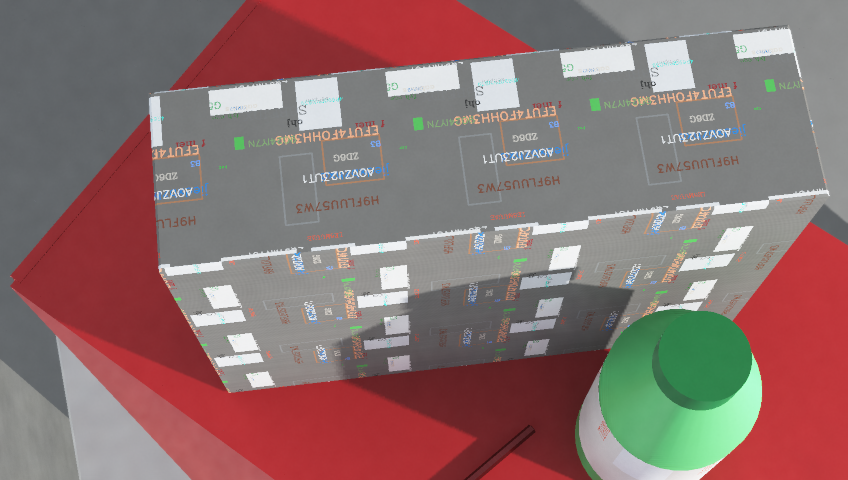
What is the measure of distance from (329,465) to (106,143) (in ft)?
4.42

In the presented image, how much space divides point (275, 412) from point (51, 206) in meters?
1.31

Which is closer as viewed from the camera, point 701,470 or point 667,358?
point 667,358

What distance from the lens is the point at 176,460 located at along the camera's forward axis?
93.5 centimetres

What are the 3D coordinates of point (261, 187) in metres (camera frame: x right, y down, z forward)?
(-0.050, -0.016, 0.419)

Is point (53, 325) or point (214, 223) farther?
point (53, 325)

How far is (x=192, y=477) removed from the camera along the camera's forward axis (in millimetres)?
997

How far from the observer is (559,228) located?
16.45 inches

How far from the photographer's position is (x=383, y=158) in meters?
0.42

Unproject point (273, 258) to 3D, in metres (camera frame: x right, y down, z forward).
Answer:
(-0.046, 0.006, 0.412)

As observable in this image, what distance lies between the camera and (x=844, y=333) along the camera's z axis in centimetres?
57.2

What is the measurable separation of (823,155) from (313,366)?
4.655 ft

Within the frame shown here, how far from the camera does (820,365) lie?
56.8 centimetres

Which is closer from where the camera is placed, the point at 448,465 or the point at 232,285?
the point at 232,285

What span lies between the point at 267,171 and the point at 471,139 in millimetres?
64

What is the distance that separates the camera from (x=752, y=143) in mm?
425

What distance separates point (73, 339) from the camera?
1.981 ft
